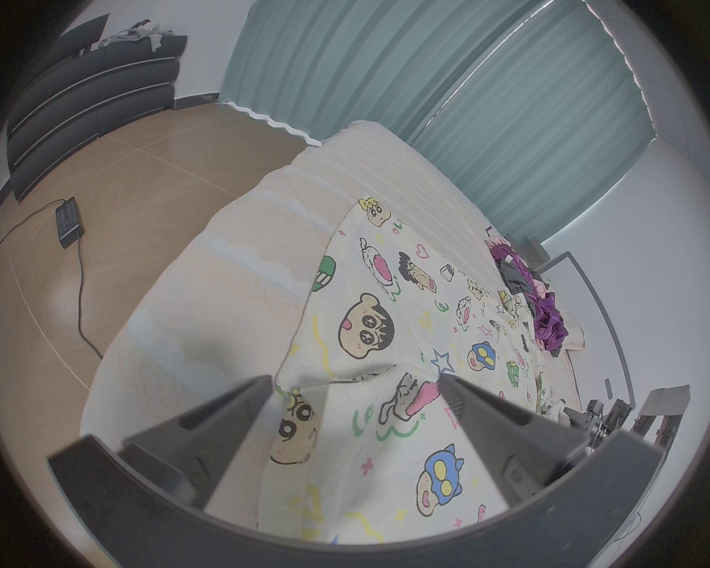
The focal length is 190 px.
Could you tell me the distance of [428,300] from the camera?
201mm

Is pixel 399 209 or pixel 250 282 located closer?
pixel 250 282

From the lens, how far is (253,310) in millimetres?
104

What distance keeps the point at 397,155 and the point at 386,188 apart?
1.252 feet

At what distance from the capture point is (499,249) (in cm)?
53.7

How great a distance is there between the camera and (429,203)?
42.6 cm

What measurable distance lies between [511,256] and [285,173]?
673 mm

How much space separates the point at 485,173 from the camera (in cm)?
121.2

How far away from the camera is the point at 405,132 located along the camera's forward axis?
45.11 inches

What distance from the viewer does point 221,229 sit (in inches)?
5.03

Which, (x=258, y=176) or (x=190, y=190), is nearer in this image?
(x=190, y=190)

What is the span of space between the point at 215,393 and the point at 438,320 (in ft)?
0.645

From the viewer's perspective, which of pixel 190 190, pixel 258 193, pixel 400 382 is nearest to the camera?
pixel 400 382

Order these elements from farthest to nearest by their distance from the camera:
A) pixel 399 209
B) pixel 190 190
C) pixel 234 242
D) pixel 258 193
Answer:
pixel 190 190 → pixel 399 209 → pixel 258 193 → pixel 234 242

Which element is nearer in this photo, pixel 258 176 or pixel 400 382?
pixel 400 382

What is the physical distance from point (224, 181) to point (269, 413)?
940 mm

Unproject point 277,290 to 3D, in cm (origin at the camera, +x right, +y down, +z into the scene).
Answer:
(-4.9, 0.5, 11.8)

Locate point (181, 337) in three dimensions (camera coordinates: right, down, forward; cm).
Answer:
(-9.0, 2.8, 7.7)

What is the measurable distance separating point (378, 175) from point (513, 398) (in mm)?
445

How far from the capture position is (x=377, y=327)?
135mm

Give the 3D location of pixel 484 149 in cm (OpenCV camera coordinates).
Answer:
(98.8, -100.7, 107.9)

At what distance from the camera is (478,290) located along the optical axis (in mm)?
282

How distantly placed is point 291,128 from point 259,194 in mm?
1633
